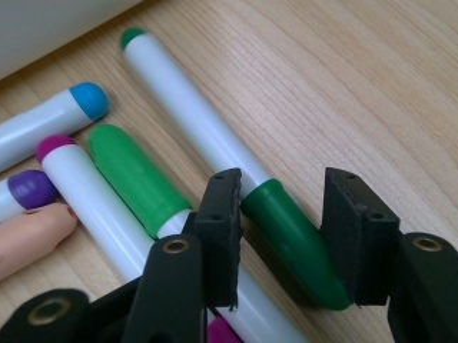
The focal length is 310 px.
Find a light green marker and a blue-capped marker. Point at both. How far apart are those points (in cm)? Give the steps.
Light green marker: at (133, 175), depth ≈ 10.7 cm
Blue-capped marker: at (40, 125), depth ≈ 11.6 cm
Offset in the image plane ≈ 4.3 cm
Depth offset = 11.6 - 10.7 = 0.9 cm
Distance = √(offset in the image plane² + depth offset²) = √(4.3² + 0.9²) = 4.4 cm
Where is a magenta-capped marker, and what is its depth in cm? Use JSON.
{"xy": [83, 187], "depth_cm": 10.6}
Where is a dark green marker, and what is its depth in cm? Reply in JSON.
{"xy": [289, 237], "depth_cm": 10.1}
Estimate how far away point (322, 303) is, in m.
0.099
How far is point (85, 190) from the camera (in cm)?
10.6
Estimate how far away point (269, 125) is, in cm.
13.0
